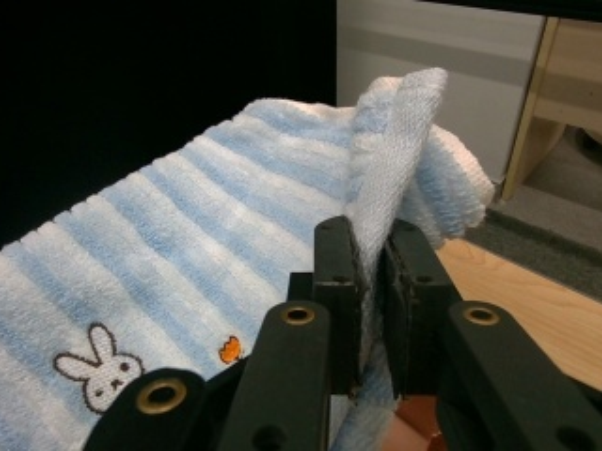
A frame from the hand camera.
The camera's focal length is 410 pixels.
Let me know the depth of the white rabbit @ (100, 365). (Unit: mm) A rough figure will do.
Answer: Maybe 122 mm.
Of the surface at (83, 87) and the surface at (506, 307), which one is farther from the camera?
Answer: The surface at (83, 87) is further.
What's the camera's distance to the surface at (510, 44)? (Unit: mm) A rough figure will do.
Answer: That's 1081 mm.
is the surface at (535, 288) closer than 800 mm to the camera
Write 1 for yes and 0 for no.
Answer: 1
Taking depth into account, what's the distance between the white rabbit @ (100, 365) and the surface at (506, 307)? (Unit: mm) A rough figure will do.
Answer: It's about 328 mm.
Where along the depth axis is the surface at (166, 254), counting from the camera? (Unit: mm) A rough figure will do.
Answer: Depth: 156 mm.
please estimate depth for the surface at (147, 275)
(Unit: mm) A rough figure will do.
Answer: Depth: 147 mm.
